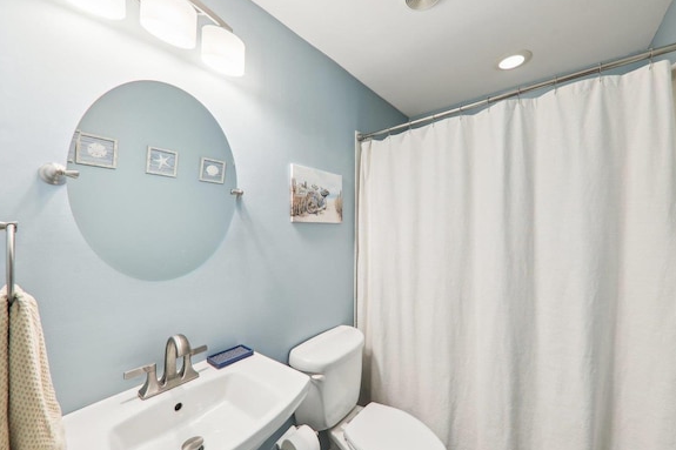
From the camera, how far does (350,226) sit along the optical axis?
5.47ft

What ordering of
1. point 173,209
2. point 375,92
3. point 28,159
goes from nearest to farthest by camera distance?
1. point 28,159
2. point 173,209
3. point 375,92

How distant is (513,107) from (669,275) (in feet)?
2.75

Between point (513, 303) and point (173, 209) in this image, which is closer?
point (173, 209)

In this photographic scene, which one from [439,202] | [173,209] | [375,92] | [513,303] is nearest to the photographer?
[173,209]

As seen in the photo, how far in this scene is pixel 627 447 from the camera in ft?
3.14

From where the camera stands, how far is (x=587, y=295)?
1.01 meters

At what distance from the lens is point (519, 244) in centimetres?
117

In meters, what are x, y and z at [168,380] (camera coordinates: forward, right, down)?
(0.85, -0.53, 0.48)

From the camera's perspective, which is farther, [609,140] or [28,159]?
[609,140]

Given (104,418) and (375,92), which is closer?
(104,418)

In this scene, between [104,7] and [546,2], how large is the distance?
5.23 ft

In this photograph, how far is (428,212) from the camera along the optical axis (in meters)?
1.44

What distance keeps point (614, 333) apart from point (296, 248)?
52.4 inches

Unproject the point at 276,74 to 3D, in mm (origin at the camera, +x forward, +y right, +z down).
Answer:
(1248, -276, -685)

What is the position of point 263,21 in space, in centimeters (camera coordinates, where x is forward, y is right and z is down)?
(121, -32, -89)

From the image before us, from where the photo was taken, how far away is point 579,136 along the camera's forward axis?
1.05m

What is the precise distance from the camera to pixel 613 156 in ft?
3.30

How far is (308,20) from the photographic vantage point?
1.26 meters

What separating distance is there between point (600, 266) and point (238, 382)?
1.41 m

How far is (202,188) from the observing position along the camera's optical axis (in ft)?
3.35

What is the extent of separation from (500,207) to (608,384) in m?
0.79

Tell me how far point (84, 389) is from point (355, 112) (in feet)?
5.53
